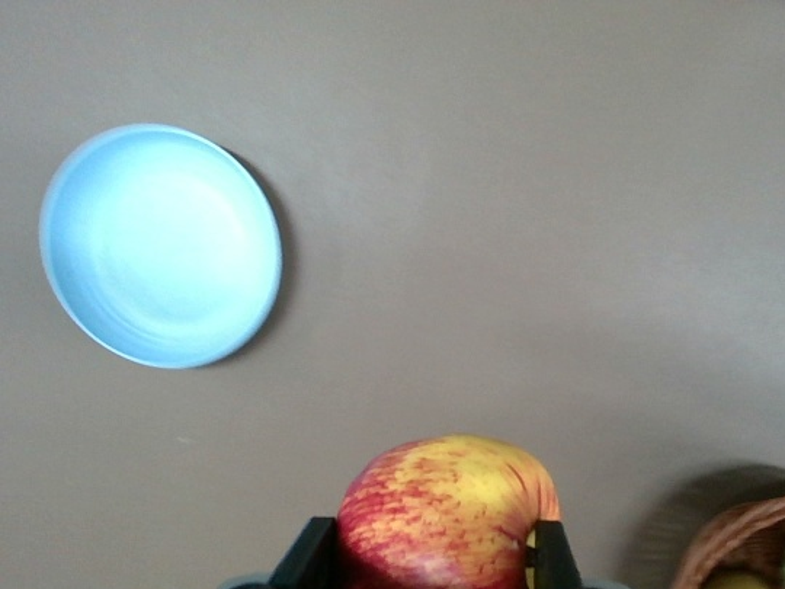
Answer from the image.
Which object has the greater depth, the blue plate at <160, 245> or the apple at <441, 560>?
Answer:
the blue plate
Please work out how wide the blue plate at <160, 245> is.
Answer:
20.2 centimetres
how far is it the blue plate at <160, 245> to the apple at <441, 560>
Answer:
45.9 centimetres
